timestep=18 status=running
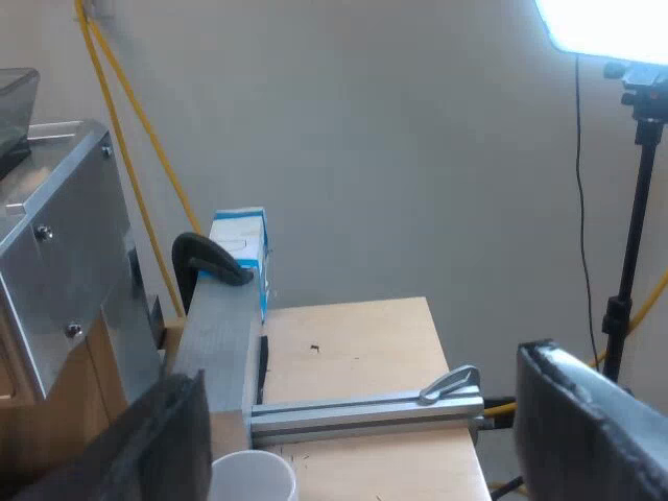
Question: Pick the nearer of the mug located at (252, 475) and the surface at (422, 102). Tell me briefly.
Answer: Closer: the mug located at (252, 475)

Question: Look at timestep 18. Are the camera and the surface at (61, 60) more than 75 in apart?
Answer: nope

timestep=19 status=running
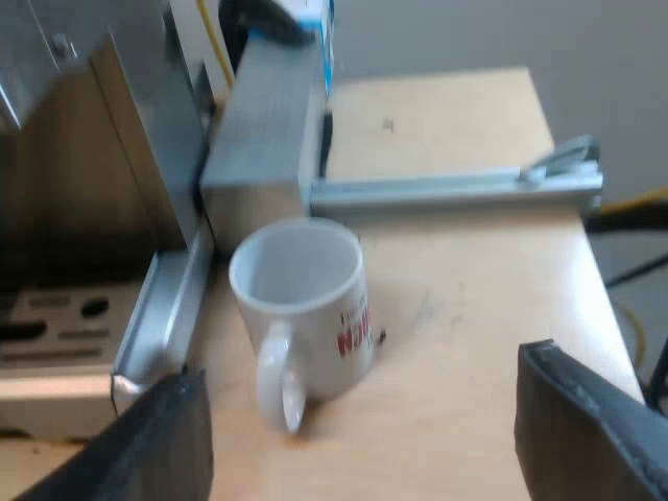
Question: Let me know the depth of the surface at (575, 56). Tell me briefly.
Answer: It's about 48.5 in away.

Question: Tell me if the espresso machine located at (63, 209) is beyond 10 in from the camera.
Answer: yep

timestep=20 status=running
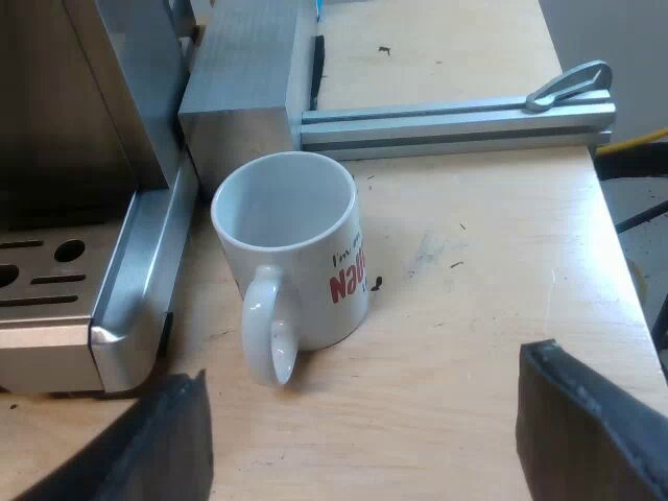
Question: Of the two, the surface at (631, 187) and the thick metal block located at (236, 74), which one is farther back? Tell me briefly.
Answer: The surface at (631, 187) is farther.

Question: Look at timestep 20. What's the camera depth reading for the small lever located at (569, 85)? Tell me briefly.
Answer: It's about 19.1 in away.

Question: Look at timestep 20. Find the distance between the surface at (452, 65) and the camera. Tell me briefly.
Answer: 23.3 in from the camera.

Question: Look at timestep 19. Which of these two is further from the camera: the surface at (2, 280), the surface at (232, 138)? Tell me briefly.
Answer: The farther one is the surface at (232, 138).

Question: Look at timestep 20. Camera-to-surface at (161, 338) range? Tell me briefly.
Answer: About 16.3 in.

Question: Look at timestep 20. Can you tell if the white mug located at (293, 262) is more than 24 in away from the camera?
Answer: nope

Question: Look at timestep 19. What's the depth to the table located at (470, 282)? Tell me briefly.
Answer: The table located at (470, 282) sits about 19.2 in away.

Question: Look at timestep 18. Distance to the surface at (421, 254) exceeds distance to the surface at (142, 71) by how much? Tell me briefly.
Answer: 9.0 in farther.

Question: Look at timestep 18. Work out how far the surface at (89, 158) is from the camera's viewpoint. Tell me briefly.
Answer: About 19.9 in from the camera.

